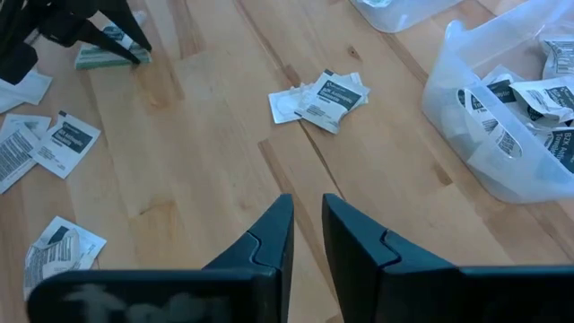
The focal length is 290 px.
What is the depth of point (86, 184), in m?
0.272
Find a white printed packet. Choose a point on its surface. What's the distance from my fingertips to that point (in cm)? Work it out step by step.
Where the fingertips would meet: pixel (313, 209), depth ≈ 10.9 cm
White printed packet: pixel (70, 137), depth ≈ 28.9 cm
Ahead = object depth − fingertip depth = 28.9 − 10.9 = 18.0 cm
Right of the fingertips ≈ -22.4 cm
Down from the fingertips ≈ -4.0 cm
Distance = √(ahead² + right² + down²) = √(18.0² + (-22.4)² + (-4.0)²) = 29.0 cm
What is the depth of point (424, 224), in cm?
23.1
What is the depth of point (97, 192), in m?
0.268
